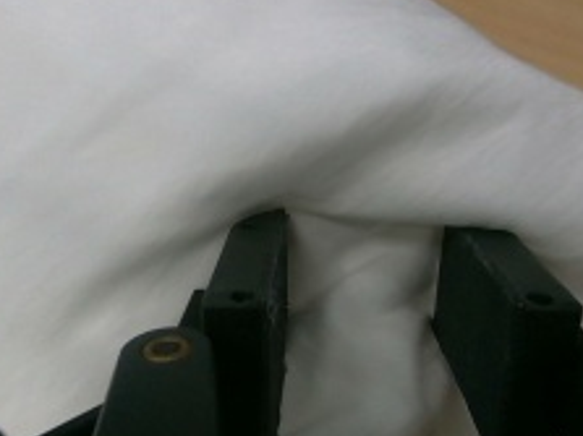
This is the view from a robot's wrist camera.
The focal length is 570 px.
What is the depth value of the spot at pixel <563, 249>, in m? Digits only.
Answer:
0.107
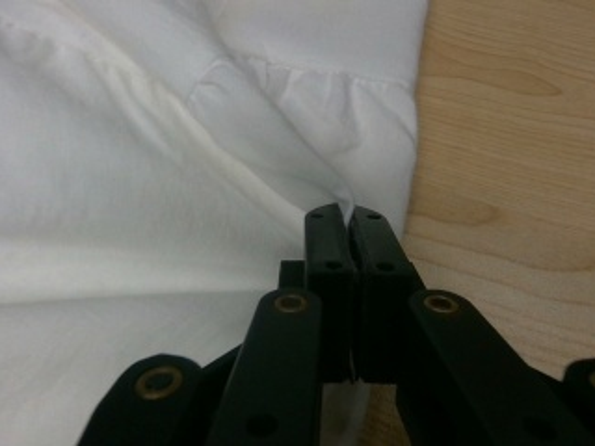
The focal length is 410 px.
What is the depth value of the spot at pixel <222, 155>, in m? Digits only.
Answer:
0.113
